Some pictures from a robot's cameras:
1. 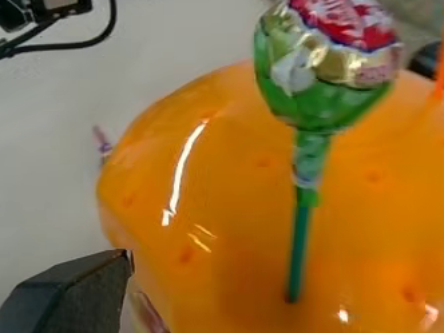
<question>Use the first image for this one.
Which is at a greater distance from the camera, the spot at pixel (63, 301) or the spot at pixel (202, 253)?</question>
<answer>the spot at pixel (202, 253)</answer>
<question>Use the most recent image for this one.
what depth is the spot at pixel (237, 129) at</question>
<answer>approximately 6.5 in</answer>
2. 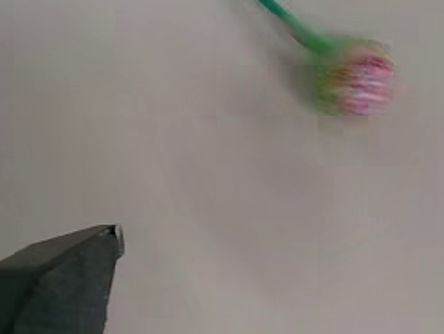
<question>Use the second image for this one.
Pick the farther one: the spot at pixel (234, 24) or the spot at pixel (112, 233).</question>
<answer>the spot at pixel (234, 24)</answer>
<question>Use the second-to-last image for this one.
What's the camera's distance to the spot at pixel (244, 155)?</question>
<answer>approximately 6.2 in</answer>
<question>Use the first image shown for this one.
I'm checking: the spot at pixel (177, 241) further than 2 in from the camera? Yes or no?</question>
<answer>yes</answer>
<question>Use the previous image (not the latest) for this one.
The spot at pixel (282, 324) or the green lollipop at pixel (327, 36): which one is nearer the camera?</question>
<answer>the green lollipop at pixel (327, 36)</answer>
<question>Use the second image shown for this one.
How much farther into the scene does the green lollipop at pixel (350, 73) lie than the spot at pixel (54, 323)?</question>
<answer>approximately 3.7 in</answer>
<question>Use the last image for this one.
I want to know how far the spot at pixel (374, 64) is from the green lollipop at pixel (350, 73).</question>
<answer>approximately 0.3 in</answer>
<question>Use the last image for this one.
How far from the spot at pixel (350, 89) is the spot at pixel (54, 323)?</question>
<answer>approximately 4.6 in</answer>
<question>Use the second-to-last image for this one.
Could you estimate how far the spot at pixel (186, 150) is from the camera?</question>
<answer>approximately 6.4 in</answer>
